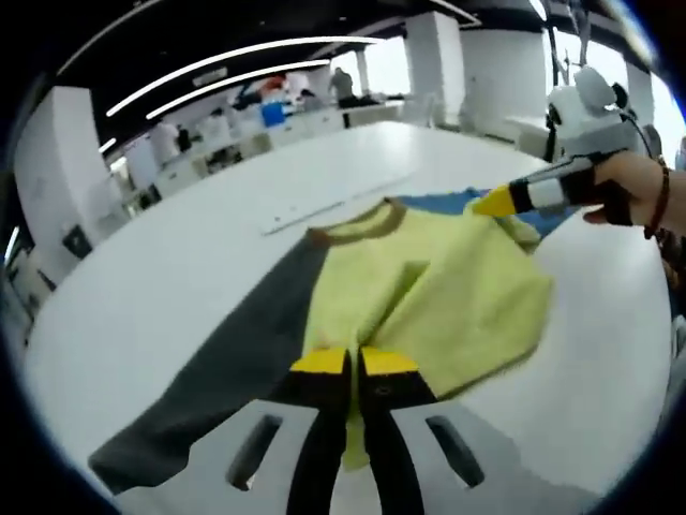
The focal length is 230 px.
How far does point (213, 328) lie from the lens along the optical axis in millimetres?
191

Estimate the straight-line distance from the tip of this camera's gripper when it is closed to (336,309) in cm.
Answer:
6.1

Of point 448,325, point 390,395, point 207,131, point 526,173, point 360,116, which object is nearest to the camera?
point 390,395

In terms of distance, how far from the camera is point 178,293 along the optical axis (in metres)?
0.236

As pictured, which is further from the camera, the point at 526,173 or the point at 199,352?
the point at 526,173

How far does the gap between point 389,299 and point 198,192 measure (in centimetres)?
67.5

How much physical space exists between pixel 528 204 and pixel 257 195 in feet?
1.486

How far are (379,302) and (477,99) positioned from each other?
5.181 m

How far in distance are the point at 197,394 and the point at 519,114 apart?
16.627 ft

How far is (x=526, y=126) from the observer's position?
128.4 centimetres

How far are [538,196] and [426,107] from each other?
2567 millimetres

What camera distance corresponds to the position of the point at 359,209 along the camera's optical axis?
1.073 feet

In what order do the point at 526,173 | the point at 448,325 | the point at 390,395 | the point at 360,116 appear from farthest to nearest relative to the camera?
1. the point at 360,116
2. the point at 526,173
3. the point at 448,325
4. the point at 390,395

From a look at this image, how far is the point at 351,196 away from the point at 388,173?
0.117 meters

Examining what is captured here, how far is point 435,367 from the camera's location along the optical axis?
12.8 cm

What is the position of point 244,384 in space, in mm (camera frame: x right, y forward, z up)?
(-83, 142, -101)

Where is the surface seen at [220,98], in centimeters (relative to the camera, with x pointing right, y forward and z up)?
(-340.7, 415.5, 401.3)

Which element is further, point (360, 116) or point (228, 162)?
point (228, 162)

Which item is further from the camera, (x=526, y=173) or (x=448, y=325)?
(x=526, y=173)

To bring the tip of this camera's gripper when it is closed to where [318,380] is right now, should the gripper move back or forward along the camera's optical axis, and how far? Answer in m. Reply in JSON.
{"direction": "back", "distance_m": 0.042}

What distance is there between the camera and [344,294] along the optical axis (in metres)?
0.200

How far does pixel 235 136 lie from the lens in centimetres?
180.0

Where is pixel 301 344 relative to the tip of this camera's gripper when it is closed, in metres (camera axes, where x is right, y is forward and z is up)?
(-0.037, 0.045, -0.022)

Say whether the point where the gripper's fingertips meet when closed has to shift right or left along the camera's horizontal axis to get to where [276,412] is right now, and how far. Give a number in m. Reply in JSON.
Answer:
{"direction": "left", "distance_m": 0.022}

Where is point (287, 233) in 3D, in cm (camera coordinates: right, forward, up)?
(-8.8, 30.4, 2.8)

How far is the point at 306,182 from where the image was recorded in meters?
0.439

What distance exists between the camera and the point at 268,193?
0.428m
